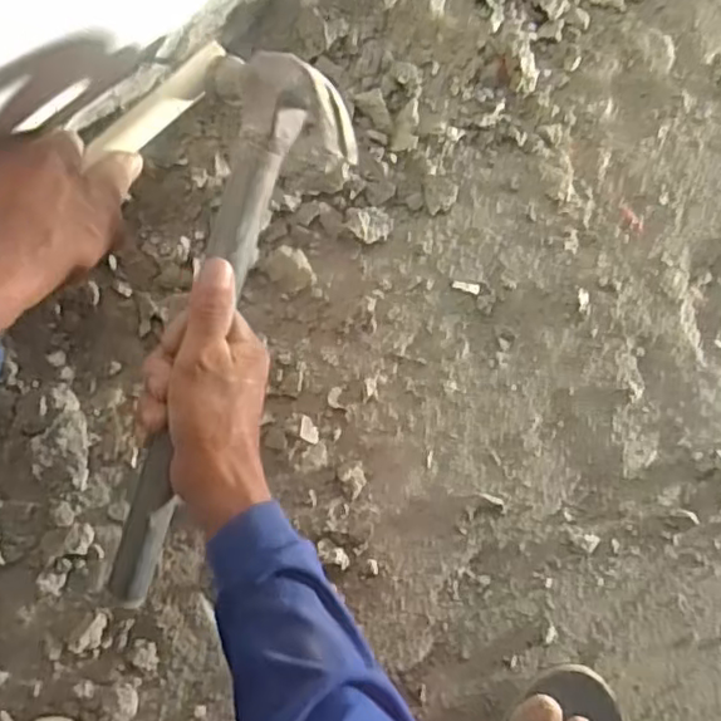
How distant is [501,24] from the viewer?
572mm

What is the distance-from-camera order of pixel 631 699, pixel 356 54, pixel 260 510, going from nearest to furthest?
pixel 260 510 < pixel 356 54 < pixel 631 699

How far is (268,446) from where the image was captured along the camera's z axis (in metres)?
0.552

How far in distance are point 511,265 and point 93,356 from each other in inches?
12.46

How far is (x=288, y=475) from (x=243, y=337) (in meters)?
0.146

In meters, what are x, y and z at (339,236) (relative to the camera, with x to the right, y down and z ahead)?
(-0.015, -0.091, 0.553)

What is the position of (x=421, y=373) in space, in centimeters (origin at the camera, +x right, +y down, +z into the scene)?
(4.6, 1.0, 56.8)

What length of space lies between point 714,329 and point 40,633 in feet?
1.835

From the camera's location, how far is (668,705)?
60.8 centimetres

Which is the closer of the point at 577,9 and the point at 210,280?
the point at 210,280

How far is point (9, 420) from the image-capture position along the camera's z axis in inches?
20.52

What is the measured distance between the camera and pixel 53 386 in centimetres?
52.7

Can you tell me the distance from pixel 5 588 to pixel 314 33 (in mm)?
451

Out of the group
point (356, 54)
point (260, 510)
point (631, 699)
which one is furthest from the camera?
point (631, 699)

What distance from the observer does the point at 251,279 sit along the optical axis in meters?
0.550

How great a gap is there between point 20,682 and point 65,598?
0.067 m

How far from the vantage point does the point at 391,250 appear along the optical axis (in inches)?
22.08

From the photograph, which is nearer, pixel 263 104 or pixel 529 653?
pixel 263 104

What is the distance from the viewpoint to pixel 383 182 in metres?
0.560

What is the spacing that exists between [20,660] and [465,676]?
32.7 cm

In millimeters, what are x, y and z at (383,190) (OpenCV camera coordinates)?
(17, -128, 561)

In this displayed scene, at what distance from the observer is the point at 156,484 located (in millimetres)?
454

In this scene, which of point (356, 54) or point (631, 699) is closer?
point (356, 54)
